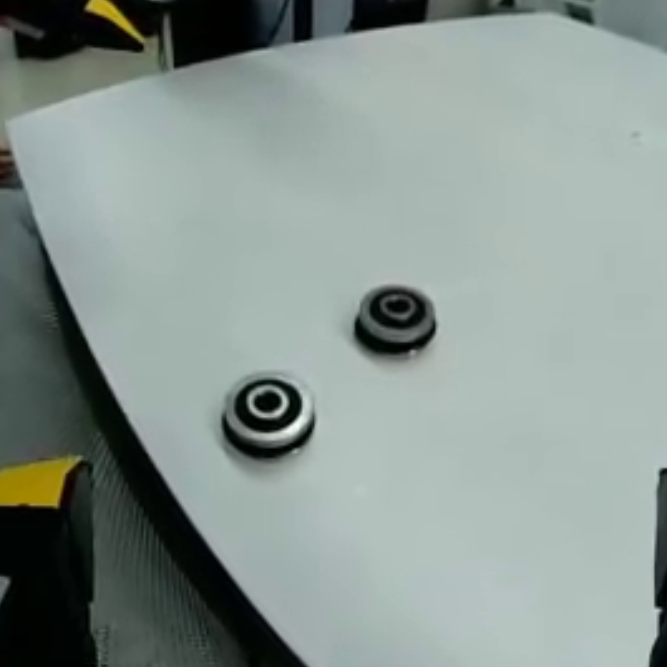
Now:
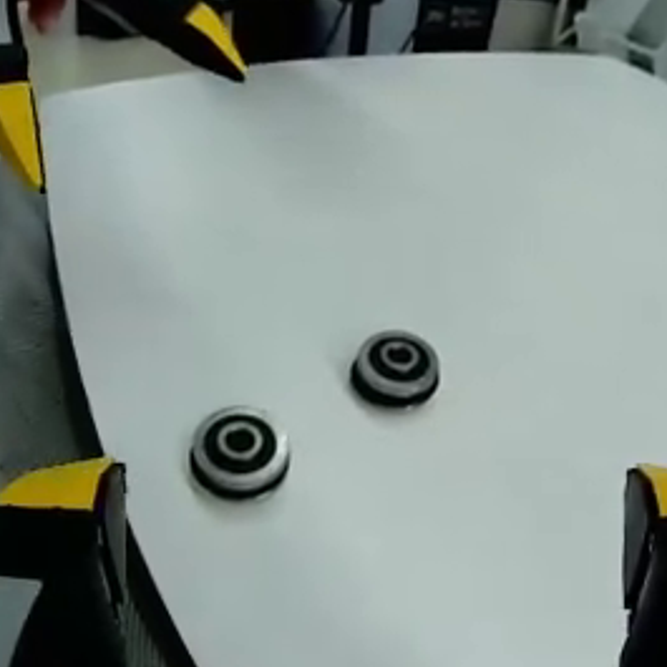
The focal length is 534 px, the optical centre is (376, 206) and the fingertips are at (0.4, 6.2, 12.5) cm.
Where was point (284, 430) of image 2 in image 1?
[306, 389]
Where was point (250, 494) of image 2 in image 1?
[282, 451]
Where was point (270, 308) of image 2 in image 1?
[267, 280]
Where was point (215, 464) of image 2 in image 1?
[247, 426]
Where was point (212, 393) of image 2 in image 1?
[232, 362]
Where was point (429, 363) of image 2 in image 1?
[425, 310]
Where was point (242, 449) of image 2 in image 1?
[271, 409]
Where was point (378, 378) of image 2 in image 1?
[381, 329]
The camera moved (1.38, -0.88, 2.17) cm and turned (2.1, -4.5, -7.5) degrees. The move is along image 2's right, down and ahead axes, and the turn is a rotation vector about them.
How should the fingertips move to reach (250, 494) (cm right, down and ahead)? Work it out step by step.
In image 1: (282, 451)
Lens distortion: too large to triangulate
Depth ≈ 19.6 cm
Right of the camera ≈ -5.3 cm
Down from the camera ≈ 12.1 cm
Offset = (right, down, depth) − fingertips = (-5.3, 12.1, 19.6) − (0.4, 6.2, 12.5) = (-5.7, 5.9, 7.1) cm
If I closed now, would that point be between the fingertips? no
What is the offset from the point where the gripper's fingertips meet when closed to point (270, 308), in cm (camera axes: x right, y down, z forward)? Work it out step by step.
In image 1: (267, 280)
Lens distortion: small
With the camera's turn undone = (267, 280) rotated by (-2.1, 4.5, 7.5) degrees = (300, 287)
Shift in x = 300 − 270 = 30 px
Pixels from centre = 300 − 376 = -76 px
Depth = (focal length × move right − pixels from centre × move ahead) / shift = (534 × 1.38 − (-76) × 2.17) / 30 = (736.92 − (-164.92)) / 30 = 901.84 / 30 = 30.1 cm
Right of the camera ≈ -6.1 cm
Down from the camera ≈ 5.9 cm
Offset = (right, down, depth) − fingertips = (-6.1, 5.9, 30.1) − (0.4, 6.2, 12.5) = (-6.5, -0.3, 17.6) cm
If I closed now, would that point be between the fingertips? no
